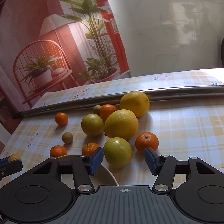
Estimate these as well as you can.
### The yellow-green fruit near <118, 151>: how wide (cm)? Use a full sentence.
A gripper closing on the yellow-green fruit near <118, 151> needs an opening of about 4.3 centimeters.

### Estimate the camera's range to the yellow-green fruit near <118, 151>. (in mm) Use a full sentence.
In this image, the depth of the yellow-green fruit near <118, 151> is roughly 184 millimeters.

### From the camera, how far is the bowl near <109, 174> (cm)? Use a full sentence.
The estimated depth of the bowl near <109, 174> from the camera is 17.4 centimeters.

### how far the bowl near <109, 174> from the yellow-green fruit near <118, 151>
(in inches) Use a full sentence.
The distance of the bowl near <109, 174> from the yellow-green fruit near <118, 151> is about 1.4 inches.

